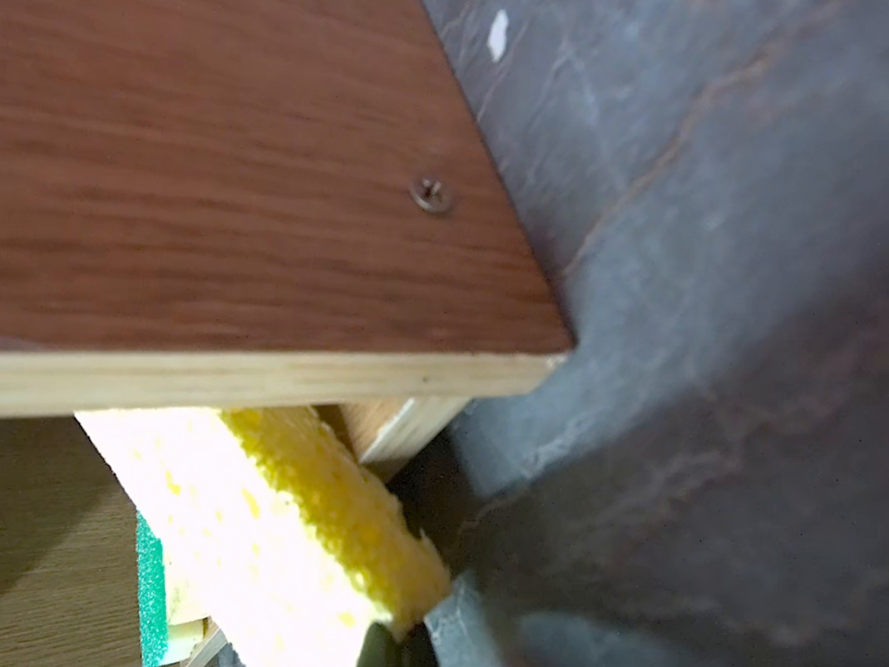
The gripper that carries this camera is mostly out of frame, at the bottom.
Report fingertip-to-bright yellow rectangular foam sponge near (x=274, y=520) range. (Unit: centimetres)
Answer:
Estimated at 2.7 cm.
